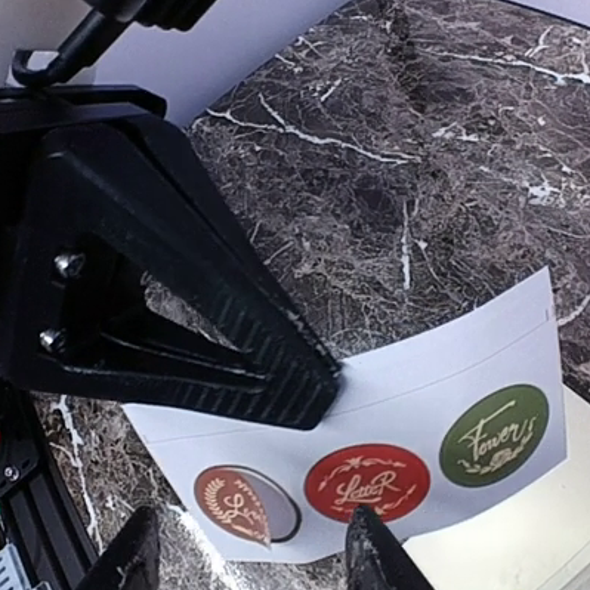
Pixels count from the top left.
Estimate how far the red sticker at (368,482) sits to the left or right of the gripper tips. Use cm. From here, 2.9 centimeters right.
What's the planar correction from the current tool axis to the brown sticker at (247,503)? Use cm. To center the brown sticker at (247,503) on the tool axis, the gripper moves 0.1 centimeters left and 2.7 centimeters down.
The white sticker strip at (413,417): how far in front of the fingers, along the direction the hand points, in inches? The white sticker strip at (413,417) is 0.8 inches ahead.
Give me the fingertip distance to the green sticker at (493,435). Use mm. About 62 millimeters from the green sticker at (493,435).
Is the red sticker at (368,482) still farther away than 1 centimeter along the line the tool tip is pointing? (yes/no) Yes.
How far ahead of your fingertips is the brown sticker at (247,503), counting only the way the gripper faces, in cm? 2.8 centimeters ahead.
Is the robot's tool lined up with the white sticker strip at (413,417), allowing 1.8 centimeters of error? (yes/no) No.
